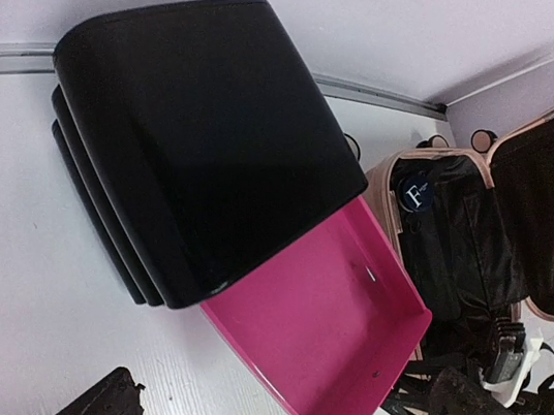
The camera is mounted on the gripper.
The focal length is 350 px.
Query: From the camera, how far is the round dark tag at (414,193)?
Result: ~56.2 centimetres
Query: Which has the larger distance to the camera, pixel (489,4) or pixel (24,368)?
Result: Pixel (489,4)
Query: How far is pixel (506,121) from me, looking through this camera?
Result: ~70.3 centimetres
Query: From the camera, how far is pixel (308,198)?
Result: ~24.0 centimetres
